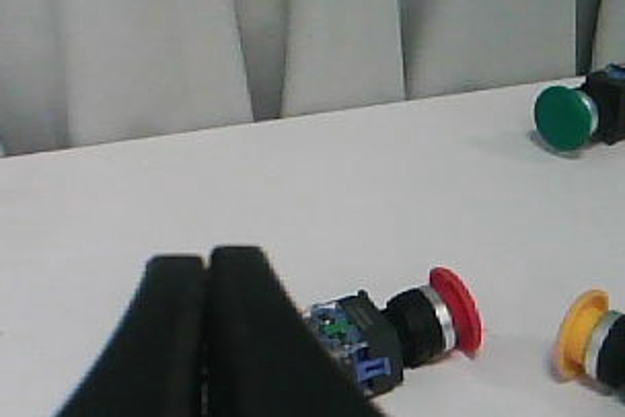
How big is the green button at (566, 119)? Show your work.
Real size ≈ 3.7 cm
Opposite edges: (566, 87), (566, 150)
Size in pixels = 150 − 87 = 63 px
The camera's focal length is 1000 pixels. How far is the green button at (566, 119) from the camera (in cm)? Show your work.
Distance = focal length × real size / size in pixels = 1000 × 3.7 / 63 = 58.7 cm
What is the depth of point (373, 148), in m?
0.622
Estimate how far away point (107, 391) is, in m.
0.088
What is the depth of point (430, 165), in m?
0.595
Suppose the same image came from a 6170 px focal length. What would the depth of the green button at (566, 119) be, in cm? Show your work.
Distance = focal length × real size / size in pixels = 6170 × 3.7 / 63 = 362.4 cm
